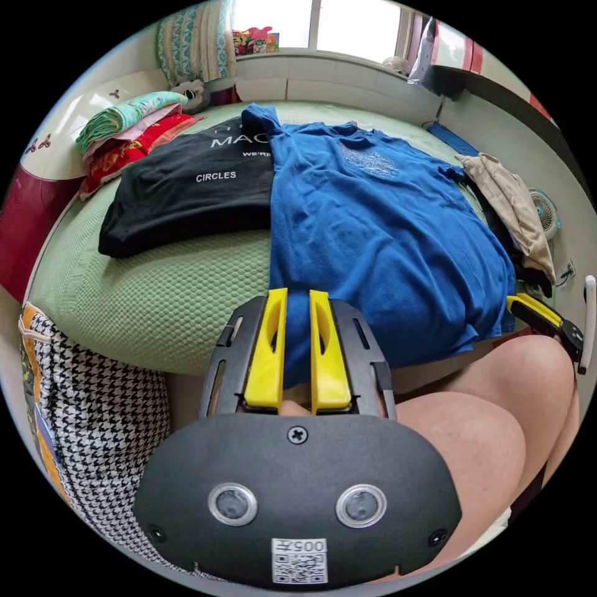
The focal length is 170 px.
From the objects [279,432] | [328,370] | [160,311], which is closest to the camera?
[279,432]

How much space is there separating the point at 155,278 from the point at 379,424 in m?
0.249

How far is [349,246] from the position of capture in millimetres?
190

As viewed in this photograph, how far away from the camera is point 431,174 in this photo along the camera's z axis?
0.280 metres

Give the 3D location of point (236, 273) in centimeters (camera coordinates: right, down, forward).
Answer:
(-7.2, -3.3, 18.3)

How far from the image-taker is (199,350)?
0.170 meters

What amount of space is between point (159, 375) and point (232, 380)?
62.1 cm

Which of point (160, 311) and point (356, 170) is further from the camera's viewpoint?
point (356, 170)

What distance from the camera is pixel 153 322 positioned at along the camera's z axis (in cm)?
16.0

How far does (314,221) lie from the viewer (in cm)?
19.9

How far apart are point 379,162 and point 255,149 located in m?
0.250

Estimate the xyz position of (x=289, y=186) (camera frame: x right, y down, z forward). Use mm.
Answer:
(-16, -154, 203)

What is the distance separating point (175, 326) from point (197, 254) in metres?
0.088

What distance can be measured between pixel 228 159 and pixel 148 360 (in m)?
0.315

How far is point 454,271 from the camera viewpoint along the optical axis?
6.85 inches

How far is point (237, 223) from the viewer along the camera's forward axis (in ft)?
0.635

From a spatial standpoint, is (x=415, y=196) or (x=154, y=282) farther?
(x=415, y=196)

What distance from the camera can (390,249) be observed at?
0.189 meters

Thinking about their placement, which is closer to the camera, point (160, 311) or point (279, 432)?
point (279, 432)

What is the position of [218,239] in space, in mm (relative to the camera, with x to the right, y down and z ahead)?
(-102, -78, 193)

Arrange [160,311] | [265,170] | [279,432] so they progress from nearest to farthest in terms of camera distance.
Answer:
[279,432] → [160,311] → [265,170]

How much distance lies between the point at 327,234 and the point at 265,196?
3.69 inches

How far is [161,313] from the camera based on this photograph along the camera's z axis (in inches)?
6.37
